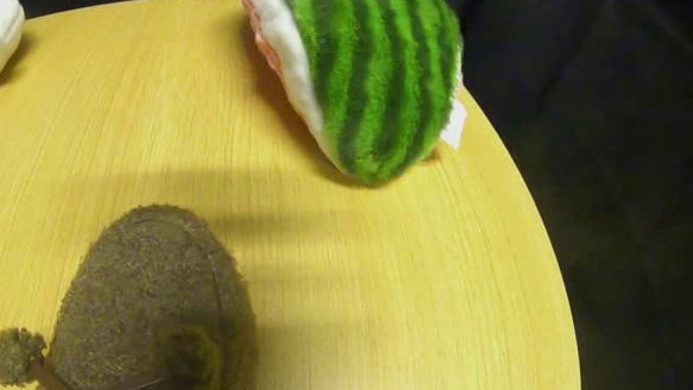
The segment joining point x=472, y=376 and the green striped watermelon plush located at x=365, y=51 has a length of eight inches.
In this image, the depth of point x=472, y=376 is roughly eight inches.
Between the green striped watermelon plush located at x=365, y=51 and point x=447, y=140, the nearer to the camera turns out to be the green striped watermelon plush located at x=365, y=51.
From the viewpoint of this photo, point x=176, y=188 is nine inches away.
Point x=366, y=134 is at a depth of nine inches.
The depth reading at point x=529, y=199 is twelve inches.
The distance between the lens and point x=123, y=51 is thirteen inches.
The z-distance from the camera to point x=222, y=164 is ten inches.
